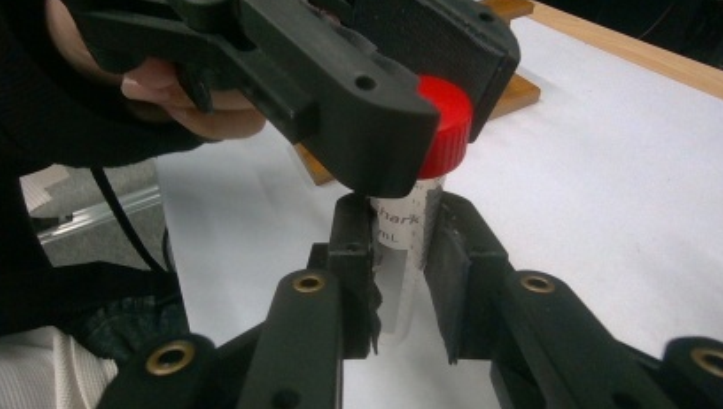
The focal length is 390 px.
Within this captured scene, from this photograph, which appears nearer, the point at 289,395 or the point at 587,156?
the point at 289,395

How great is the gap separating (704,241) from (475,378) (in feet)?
0.622

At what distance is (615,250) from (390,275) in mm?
235

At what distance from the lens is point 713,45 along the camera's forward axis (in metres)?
1.289

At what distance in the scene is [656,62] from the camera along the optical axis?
0.457 meters

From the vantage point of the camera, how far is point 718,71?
1.423ft

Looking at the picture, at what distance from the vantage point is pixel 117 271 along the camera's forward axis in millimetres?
349

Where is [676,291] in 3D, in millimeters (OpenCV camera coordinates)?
(194, 53, 235)

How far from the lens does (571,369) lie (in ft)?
0.164

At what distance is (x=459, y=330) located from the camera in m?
0.079

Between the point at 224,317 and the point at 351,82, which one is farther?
the point at 224,317

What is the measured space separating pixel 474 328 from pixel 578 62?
0.455m

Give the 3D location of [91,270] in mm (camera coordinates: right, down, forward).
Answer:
(-236, 57, 336)

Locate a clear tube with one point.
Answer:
(412,223)

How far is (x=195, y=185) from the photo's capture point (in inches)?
13.13

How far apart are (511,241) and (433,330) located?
0.292 feet

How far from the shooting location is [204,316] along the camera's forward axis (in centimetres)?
24.5

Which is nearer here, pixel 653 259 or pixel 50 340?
pixel 653 259
